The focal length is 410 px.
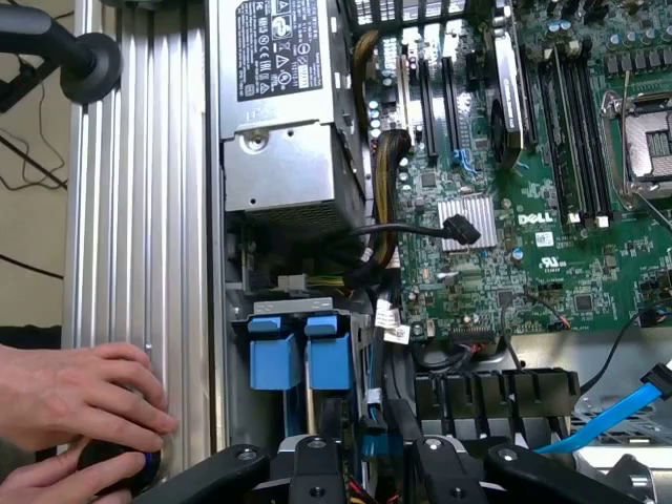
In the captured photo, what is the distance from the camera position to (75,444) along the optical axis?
0.355m

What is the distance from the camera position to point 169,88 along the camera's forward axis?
1.468ft

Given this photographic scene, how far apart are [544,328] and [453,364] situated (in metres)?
0.079

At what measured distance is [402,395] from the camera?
13.63 inches

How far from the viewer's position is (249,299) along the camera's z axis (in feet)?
0.816

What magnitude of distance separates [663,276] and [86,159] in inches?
22.15

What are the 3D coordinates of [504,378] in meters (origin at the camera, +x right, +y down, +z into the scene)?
(0.106, 0.076, 0.258)

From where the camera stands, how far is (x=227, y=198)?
23.0cm

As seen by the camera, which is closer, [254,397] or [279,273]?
[254,397]

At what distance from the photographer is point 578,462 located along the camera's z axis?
9.41 inches

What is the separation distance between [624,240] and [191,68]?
0.447m

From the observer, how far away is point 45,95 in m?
1.537

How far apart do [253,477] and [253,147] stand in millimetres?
183

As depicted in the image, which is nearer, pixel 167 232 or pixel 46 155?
pixel 167 232

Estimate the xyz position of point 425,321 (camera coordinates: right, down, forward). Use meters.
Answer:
(0.075, 0.054, 0.342)

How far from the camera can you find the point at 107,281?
1.410ft

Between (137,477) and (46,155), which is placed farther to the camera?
(46,155)
